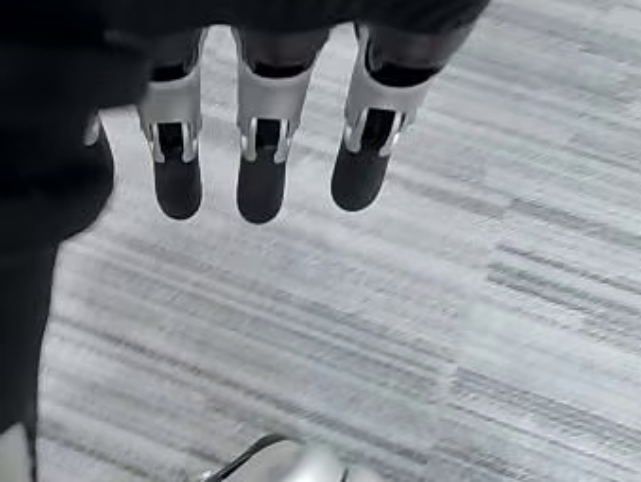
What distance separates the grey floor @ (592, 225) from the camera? Around 26.0 inches
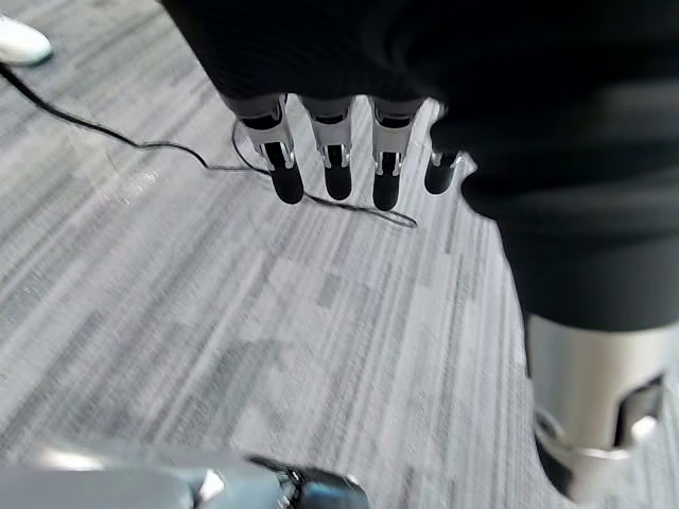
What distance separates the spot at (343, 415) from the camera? Around 19.8 inches
